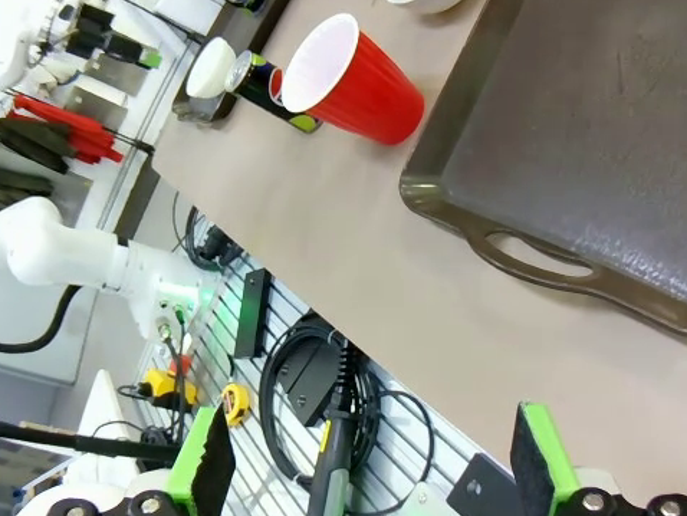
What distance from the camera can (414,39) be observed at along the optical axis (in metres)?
0.516

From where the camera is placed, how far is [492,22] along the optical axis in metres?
0.412

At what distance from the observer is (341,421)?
57.4cm

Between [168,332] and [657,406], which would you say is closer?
[657,406]

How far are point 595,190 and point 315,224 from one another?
0.986ft

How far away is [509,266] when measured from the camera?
1.030 feet

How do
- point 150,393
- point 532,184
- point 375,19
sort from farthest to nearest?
1. point 150,393
2. point 375,19
3. point 532,184

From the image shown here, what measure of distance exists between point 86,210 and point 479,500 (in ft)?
13.261

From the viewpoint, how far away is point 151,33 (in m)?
3.608

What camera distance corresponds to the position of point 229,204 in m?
0.715

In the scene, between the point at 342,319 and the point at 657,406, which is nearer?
the point at 657,406

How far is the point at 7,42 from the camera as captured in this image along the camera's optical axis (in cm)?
65.5

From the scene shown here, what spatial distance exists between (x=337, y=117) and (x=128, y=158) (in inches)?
151.35

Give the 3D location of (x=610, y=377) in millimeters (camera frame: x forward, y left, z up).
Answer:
(276, -158, -71)

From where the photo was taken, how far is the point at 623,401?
0.265m

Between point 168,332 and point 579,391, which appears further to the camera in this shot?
point 168,332

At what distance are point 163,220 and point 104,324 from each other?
1.164m

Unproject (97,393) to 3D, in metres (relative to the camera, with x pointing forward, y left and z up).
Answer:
(1.188, 0.625, -0.338)

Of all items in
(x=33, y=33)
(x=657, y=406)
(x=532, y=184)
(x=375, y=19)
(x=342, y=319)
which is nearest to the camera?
(x=657, y=406)

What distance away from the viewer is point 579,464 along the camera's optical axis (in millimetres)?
272

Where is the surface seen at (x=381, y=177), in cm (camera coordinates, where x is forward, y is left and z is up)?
(48.7, -3.6, 7.6)

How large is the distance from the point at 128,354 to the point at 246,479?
2.901 m

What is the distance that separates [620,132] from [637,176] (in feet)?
0.117
